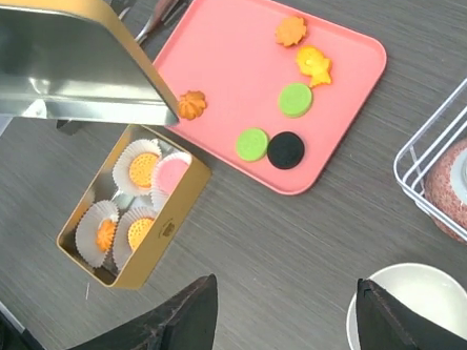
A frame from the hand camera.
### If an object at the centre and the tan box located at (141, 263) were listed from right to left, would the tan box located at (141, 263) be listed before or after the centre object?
After

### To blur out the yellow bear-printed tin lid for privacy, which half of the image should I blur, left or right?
Left

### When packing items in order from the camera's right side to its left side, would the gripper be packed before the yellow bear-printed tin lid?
Yes

